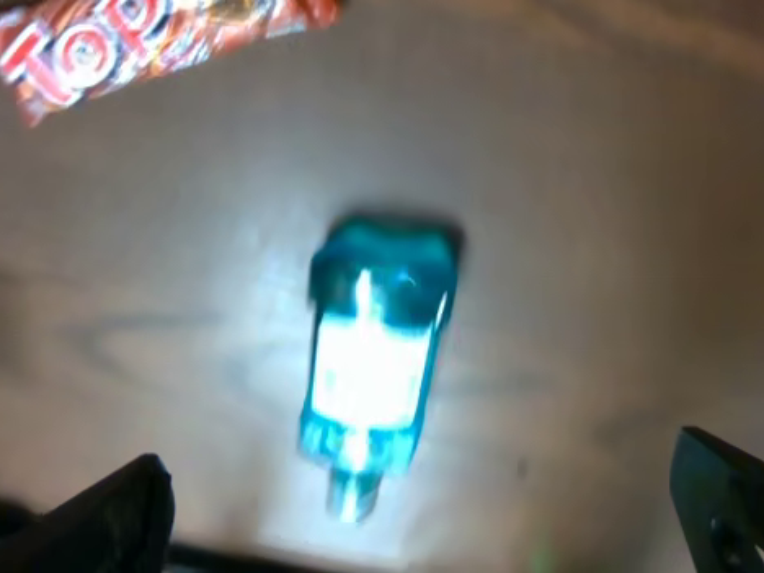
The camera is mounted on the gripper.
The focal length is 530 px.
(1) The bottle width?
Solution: 6.6 cm
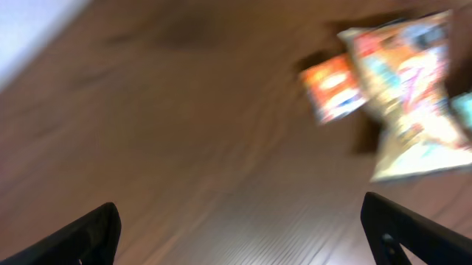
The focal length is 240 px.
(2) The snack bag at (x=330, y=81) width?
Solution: 6.4 cm
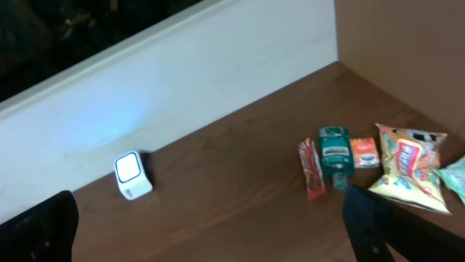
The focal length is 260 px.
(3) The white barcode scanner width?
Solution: 9.2 cm
